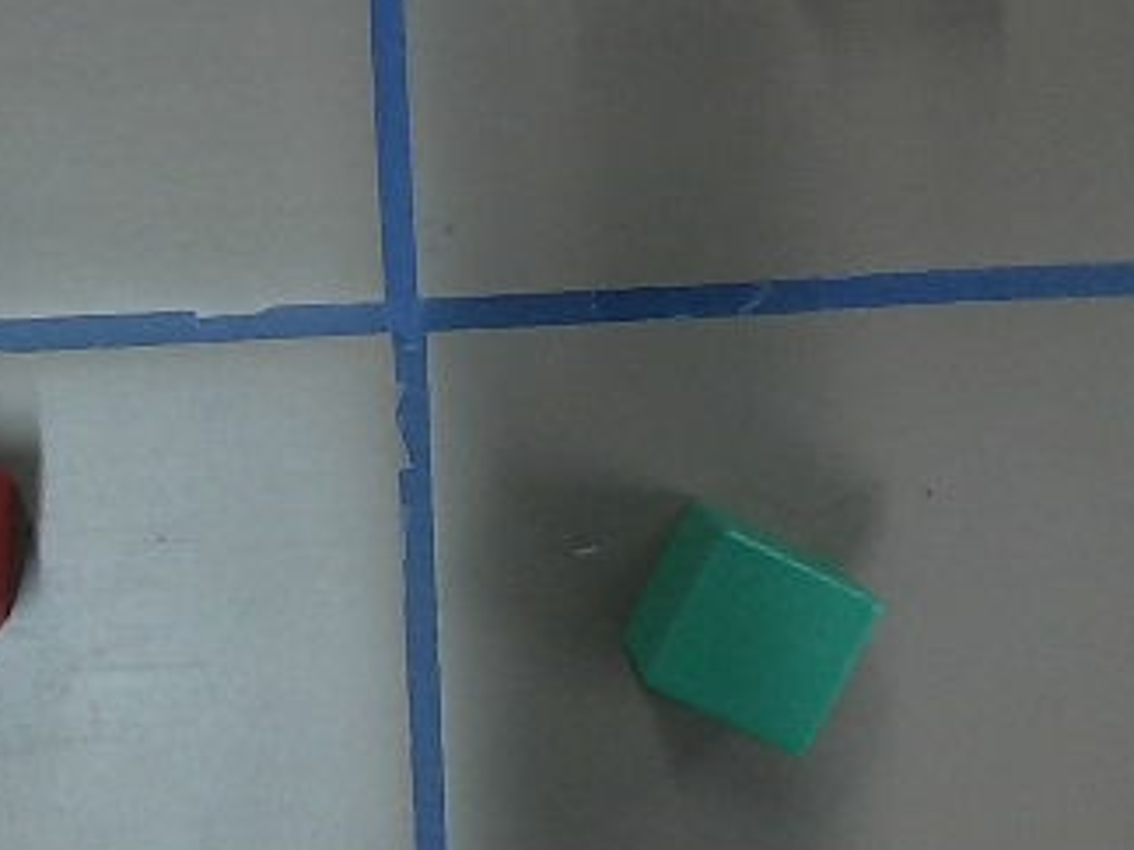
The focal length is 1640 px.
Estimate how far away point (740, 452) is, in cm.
49.2
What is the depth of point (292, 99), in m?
0.476
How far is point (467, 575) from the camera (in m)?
0.502
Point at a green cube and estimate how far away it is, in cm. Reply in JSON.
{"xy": [750, 631], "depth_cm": 45.0}
